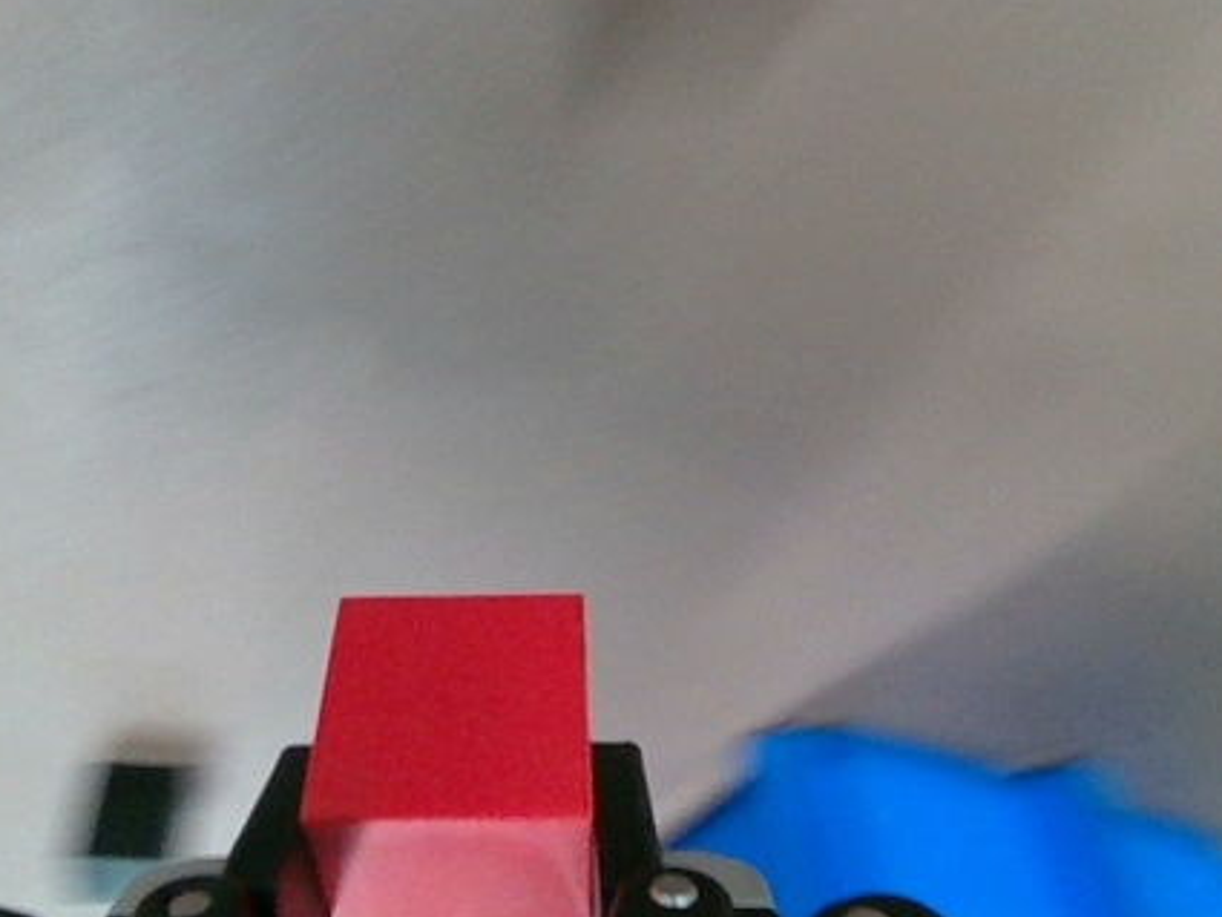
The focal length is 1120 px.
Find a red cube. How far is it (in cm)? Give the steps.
Pixel: (447, 800)
Opposite edges: (308, 778), (590, 773)
Size in the image = sqrt((590 - 308)**2 + (778 - 773)**2) = 282 px
True size ~ 3.5 cm
Distance from the camera = focal length * true size / size in the image = 1120 * 3.5 / 282 = 13.9 cm
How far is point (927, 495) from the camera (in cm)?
31.8
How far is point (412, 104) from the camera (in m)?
0.230
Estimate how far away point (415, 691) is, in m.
0.148
